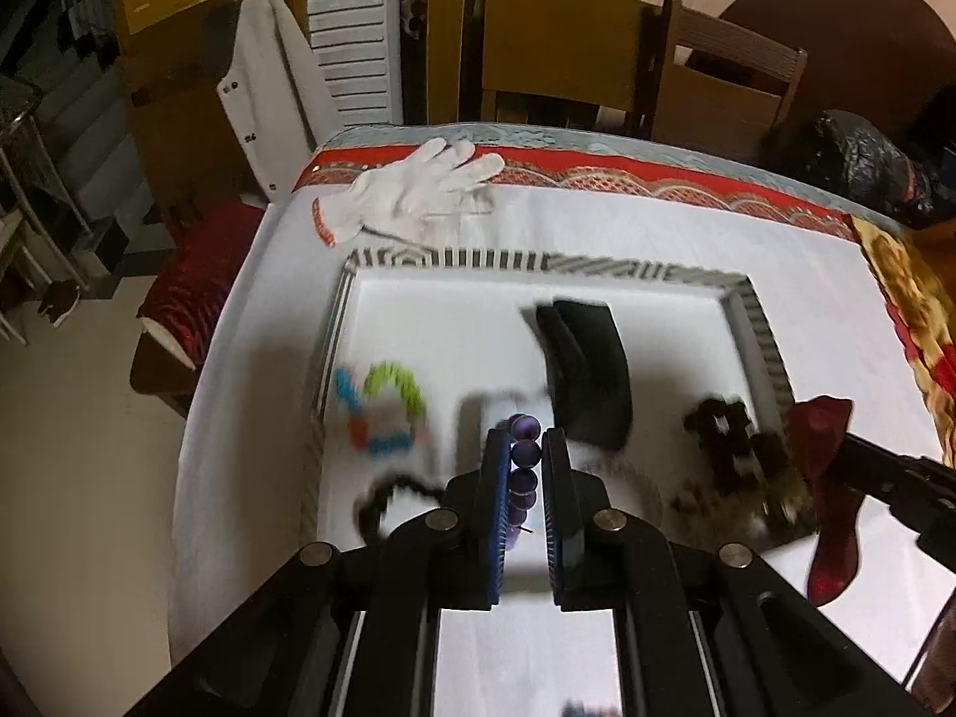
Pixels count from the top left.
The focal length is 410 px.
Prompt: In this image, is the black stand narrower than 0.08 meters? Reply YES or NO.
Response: YES

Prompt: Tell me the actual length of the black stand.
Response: about 0.108 meters

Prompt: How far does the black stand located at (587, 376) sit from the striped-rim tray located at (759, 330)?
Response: about 0.164 meters

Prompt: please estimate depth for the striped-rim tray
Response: about 0.301 meters

